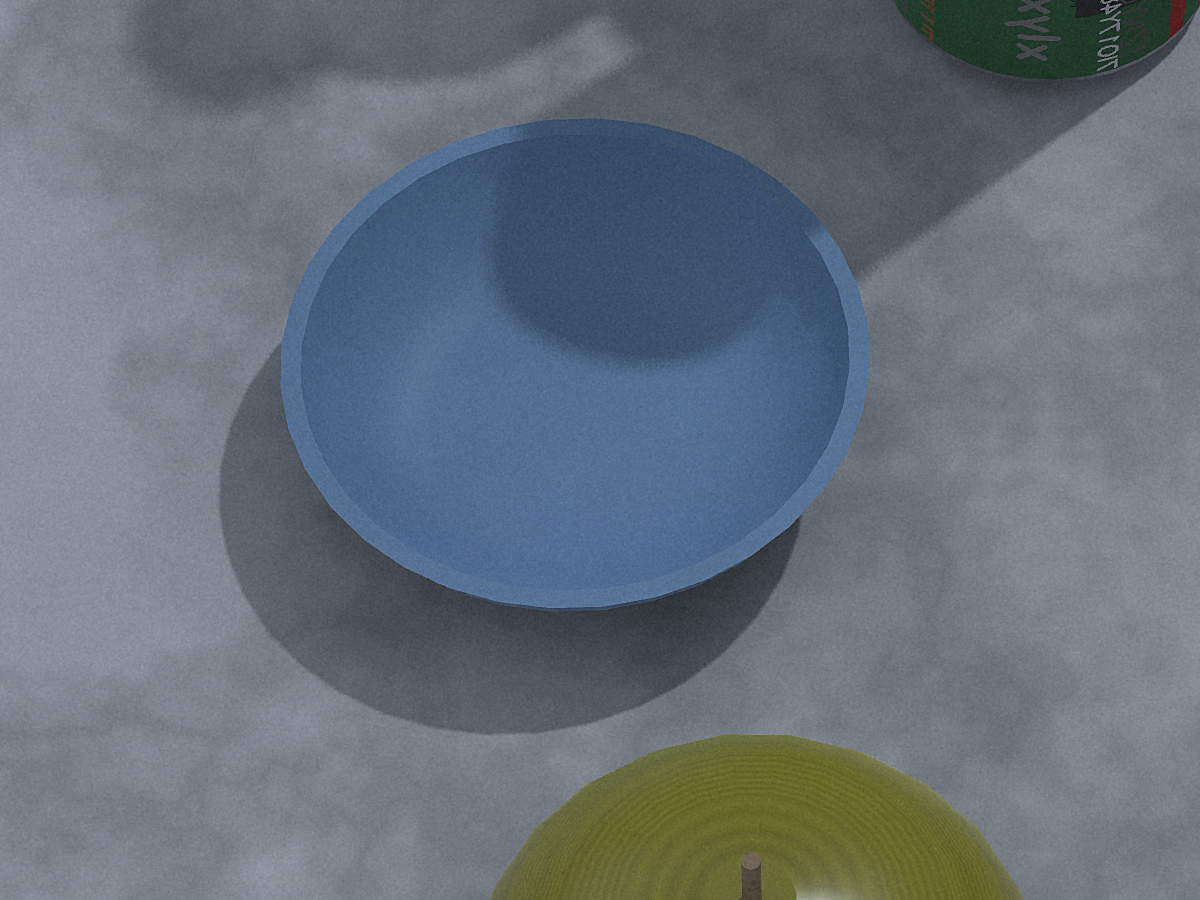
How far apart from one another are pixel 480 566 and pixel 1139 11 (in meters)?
0.136

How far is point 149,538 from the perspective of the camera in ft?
2.710

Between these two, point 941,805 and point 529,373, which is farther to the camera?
point 529,373

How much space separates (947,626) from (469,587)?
0.235 feet

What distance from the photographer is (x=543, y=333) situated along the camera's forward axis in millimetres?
838

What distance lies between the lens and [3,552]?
0.826 m

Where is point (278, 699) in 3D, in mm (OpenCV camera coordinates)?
(-47, 36, 810)

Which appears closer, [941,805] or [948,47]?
[941,805]

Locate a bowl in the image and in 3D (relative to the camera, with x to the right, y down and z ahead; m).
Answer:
(575, 364), at (-0.004, -0.013, 0.835)

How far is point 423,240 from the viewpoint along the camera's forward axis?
838 millimetres

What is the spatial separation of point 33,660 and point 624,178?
0.116m

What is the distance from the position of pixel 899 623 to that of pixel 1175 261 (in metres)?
0.077

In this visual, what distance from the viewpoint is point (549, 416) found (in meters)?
0.830

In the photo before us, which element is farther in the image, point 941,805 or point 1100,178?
point 1100,178

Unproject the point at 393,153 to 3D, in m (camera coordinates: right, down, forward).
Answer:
(-0.032, -0.046, 0.863)

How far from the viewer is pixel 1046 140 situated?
859 millimetres

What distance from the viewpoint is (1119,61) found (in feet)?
2.818

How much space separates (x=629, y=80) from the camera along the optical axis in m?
0.869
